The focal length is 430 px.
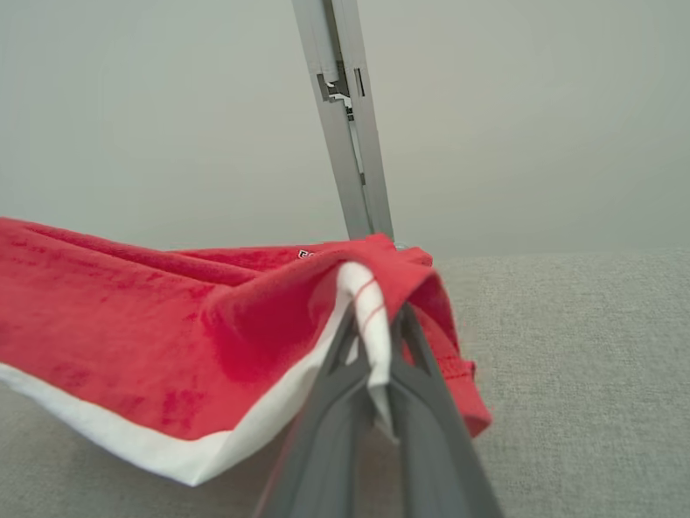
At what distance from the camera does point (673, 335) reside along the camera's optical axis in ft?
0.78

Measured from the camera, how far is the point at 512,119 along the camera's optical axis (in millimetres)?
557

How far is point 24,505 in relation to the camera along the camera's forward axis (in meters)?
0.23

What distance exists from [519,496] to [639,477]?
0.167 ft

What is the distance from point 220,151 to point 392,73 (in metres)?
0.29

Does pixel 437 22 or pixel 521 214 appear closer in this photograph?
pixel 437 22

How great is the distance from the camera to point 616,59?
1.622 feet

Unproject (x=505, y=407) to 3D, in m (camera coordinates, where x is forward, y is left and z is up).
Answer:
(0.215, -0.082, -0.075)

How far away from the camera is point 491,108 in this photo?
0.56 m

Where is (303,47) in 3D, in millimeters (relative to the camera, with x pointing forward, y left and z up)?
(583, 53, 278)

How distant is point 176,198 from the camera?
753mm

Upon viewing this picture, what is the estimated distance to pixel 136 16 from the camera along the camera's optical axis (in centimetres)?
61.3

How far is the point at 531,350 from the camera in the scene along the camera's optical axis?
247 millimetres

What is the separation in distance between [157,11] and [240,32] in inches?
4.67

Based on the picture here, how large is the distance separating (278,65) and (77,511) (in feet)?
1.81

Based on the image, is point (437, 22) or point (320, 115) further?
point (320, 115)

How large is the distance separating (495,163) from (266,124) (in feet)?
1.09

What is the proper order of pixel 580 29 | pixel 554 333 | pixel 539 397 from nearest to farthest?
pixel 539 397
pixel 554 333
pixel 580 29

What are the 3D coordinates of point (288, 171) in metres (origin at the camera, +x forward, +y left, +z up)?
(0.676, 0.086, 0.133)

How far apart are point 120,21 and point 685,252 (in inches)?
28.55

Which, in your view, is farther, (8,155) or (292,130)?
(8,155)

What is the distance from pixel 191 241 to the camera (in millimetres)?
786

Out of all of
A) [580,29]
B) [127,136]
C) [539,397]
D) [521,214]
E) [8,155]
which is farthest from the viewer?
[8,155]
